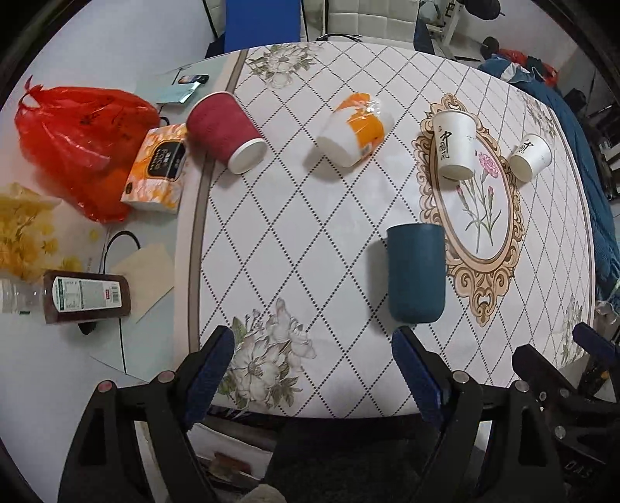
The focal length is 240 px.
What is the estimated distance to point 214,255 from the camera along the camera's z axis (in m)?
0.303

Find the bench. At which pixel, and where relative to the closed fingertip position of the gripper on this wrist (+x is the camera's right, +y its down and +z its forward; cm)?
[294, 216], offset (-2.2, -9.4, 17.1)

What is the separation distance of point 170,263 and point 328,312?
23.7 centimetres

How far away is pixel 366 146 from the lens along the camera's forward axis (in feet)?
0.841

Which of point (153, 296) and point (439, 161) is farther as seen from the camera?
point (153, 296)

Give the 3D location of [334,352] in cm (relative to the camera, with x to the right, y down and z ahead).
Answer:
(2.9, 11.2, 28.1)

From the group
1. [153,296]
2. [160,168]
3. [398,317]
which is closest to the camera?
[398,317]

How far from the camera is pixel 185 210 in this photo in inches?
12.25

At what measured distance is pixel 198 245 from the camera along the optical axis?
0.306m

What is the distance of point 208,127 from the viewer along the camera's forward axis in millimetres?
252

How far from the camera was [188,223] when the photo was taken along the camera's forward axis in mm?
309

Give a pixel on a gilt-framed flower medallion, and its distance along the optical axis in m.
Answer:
(478, 201), 0.288 m

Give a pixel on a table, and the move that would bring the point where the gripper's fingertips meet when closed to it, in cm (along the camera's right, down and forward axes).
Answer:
(348, 216), offset (4.7, -9.3, 16.6)

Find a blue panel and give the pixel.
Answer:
[263, 23]

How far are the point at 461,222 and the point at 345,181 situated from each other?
6.95 inches

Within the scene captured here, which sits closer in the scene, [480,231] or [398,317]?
[398,317]

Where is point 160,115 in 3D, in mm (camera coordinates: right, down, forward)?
(-314, -305, 348)

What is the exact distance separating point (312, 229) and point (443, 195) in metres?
0.194

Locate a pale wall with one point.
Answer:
(116, 42)

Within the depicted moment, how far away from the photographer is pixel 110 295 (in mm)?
258

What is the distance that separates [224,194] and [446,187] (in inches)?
12.53

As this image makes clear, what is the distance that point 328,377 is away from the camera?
0.278m
